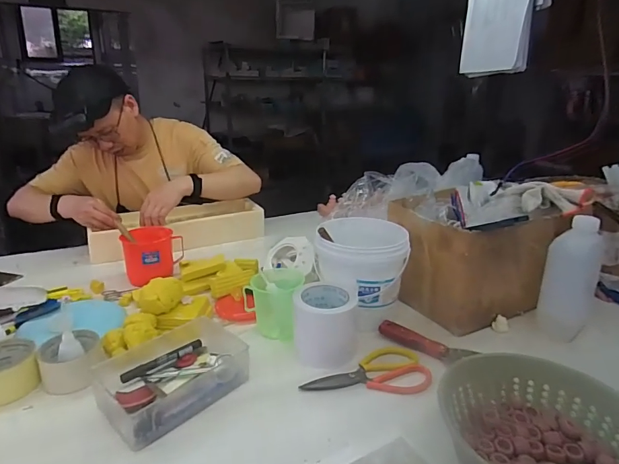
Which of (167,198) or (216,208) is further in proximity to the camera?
(216,208)

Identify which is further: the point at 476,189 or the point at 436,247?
the point at 476,189

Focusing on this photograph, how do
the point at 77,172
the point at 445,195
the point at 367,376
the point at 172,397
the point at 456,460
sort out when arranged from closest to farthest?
the point at 456,460 < the point at 172,397 < the point at 367,376 < the point at 445,195 < the point at 77,172

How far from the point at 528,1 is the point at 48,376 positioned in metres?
1.402

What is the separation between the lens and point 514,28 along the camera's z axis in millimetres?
1157

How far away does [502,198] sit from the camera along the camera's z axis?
2.810 feet

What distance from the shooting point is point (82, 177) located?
1.215 metres

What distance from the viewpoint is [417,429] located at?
557 millimetres

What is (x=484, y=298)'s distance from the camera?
2.525ft

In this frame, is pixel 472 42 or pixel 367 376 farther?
pixel 472 42

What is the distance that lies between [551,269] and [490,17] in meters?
0.859

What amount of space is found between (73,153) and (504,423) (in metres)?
1.259

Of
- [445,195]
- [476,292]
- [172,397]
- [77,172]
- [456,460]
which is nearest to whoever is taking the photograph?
[456,460]

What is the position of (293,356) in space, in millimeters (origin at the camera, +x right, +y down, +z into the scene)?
(-28, 211, 708)

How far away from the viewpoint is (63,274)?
0.983 metres

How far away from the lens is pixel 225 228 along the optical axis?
4.022ft

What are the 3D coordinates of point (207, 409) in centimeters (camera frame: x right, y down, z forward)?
(-14.5, 25.1, 58.9)

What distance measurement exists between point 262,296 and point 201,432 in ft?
0.848

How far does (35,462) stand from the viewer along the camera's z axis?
20.38 inches

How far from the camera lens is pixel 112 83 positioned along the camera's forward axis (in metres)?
1.027

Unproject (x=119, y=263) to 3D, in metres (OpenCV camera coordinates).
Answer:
(-0.484, 0.079, 1.024)

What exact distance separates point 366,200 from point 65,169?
917 mm

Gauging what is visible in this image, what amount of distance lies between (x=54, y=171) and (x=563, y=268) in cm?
132.4
